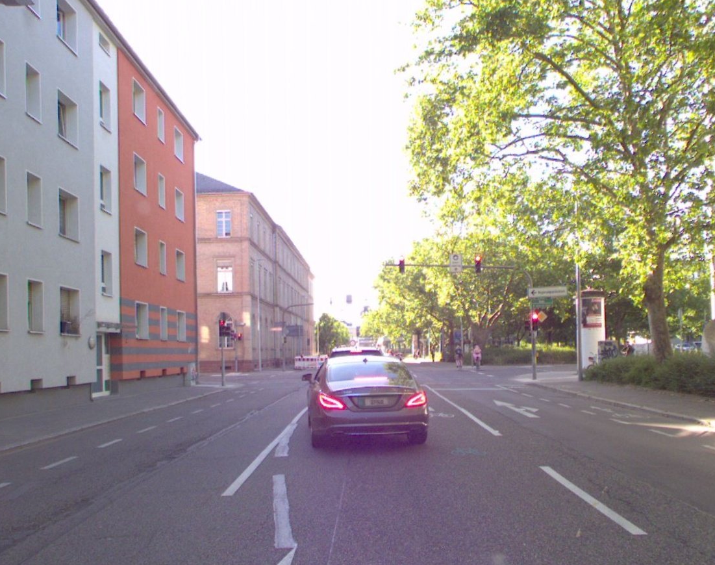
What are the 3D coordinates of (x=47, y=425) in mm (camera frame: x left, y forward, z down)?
(6919, 13840, 3155)

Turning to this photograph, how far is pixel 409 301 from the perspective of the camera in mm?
72254

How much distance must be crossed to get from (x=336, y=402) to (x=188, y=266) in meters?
22.6

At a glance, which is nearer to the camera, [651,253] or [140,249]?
[651,253]

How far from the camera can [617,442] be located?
32.5 feet

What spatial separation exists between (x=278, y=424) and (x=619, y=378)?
45.6 feet

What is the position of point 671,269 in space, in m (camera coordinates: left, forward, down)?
(-11.95, 24.08, -0.43)

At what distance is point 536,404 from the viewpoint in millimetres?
16769

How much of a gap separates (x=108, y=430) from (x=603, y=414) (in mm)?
10990

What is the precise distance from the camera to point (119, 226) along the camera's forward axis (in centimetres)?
2222

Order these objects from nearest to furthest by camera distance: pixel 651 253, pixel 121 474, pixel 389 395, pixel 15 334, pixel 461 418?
pixel 121 474 → pixel 389 395 → pixel 461 418 → pixel 15 334 → pixel 651 253

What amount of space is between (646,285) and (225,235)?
3480cm

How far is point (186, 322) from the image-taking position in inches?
1159

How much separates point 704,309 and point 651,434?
4748cm

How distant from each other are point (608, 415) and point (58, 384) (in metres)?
14.2

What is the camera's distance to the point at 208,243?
160ft

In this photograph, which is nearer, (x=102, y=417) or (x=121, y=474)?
(x=121, y=474)

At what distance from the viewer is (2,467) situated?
9166mm

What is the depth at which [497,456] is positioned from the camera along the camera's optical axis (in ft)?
28.1

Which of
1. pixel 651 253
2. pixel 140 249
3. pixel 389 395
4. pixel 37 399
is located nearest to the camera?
pixel 389 395

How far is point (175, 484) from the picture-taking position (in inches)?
289

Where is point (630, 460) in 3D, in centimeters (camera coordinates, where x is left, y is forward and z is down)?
(-371, 834, 238)

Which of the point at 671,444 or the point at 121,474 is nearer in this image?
the point at 121,474
